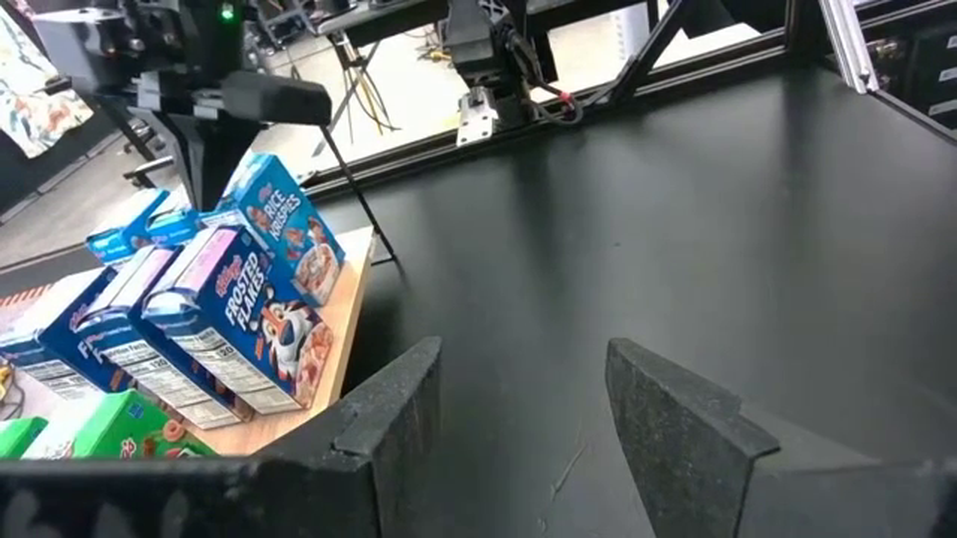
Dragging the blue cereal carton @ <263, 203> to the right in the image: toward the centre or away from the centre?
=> toward the centre
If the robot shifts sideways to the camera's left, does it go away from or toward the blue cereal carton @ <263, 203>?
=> toward
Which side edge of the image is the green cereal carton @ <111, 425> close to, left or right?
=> left
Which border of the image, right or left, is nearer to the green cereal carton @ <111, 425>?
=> left
